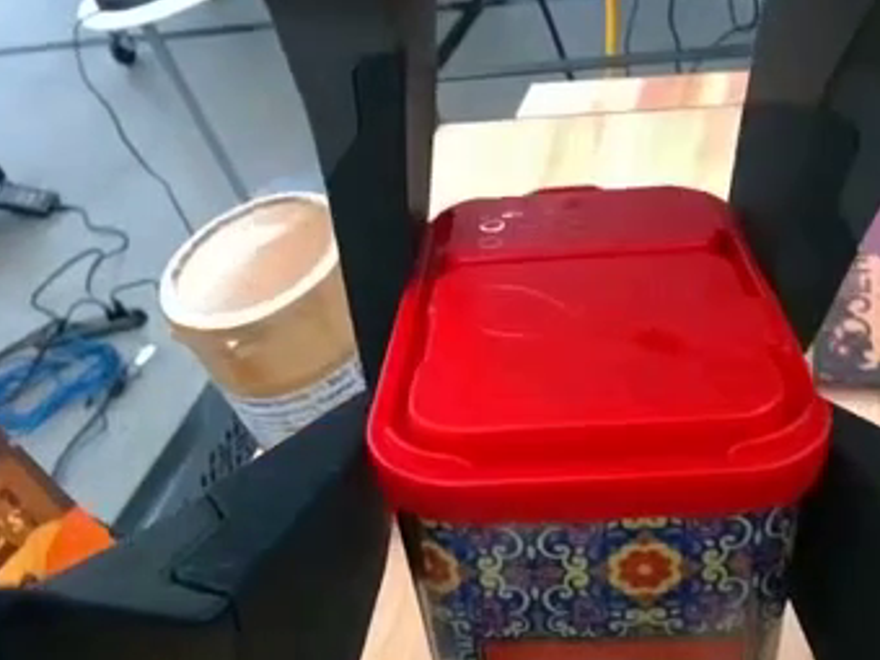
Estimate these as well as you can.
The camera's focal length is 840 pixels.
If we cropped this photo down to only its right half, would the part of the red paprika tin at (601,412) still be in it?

yes

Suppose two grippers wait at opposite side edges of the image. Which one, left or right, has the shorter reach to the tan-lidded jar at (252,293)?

left

